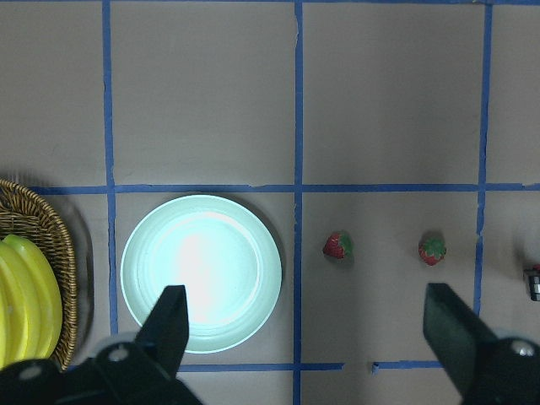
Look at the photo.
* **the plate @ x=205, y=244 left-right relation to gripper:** Left.
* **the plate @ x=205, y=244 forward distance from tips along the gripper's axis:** 32.9 centimetres.
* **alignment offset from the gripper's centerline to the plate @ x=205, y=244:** 11.0 centimetres to the left, 8.6 centimetres down.
